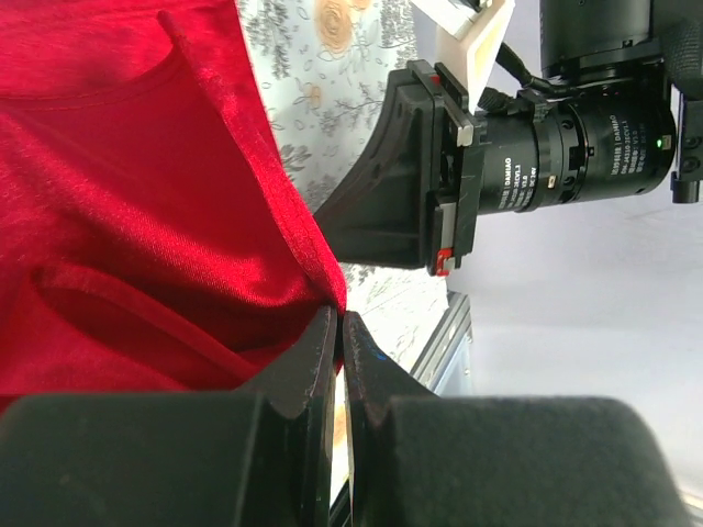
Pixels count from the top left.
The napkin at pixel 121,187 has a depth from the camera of 6 in.
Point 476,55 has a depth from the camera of 7 in.
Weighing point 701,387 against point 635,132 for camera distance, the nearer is point 635,132.
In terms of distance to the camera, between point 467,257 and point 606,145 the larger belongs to point 467,257.
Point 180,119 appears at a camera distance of 7 in.
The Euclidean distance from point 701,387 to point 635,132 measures 16 in.
